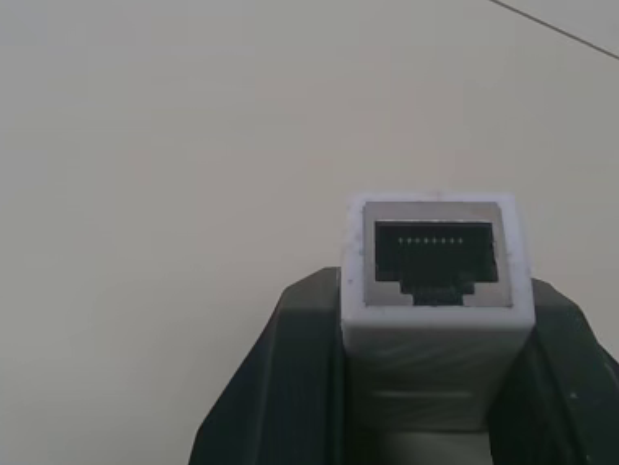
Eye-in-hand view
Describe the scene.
Dark gripper fingers hold a white block-shaped piece with a network-style socket in its end. The socket has a grey metallic rim and a row of small contacts inside. Behind it is a plain, pale surface with a thin dark line in the upper right corner.
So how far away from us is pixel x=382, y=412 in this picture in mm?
Approximately 83 millimetres.
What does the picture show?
A white connector piece with an Ethernet-style port is held between two dark gripper fingers against a plain pale surface.
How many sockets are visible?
There is one socket.
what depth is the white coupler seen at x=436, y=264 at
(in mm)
Approximately 72 millimetres.
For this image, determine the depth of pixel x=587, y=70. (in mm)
Approximately 137 millimetres.
